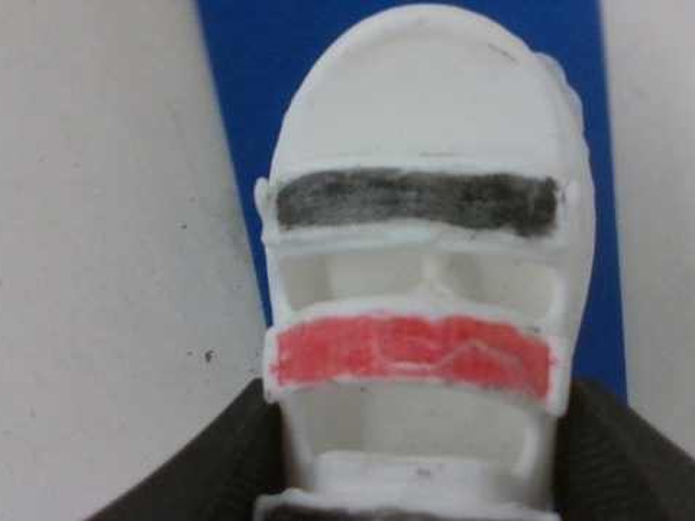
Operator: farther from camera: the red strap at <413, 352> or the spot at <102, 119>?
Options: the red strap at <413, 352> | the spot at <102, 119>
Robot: the spot at <102, 119>
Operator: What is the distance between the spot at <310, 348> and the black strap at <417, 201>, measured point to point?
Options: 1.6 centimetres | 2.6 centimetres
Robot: 2.6 centimetres
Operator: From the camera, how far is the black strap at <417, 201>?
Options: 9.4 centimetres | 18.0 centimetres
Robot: 9.4 centimetres
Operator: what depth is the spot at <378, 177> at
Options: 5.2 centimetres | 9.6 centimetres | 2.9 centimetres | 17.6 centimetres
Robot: 9.6 centimetres
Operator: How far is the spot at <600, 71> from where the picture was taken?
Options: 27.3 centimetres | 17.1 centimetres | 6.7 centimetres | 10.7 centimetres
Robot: 17.1 centimetres
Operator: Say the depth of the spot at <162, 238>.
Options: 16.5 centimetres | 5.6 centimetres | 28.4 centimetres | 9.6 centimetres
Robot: 16.5 centimetres
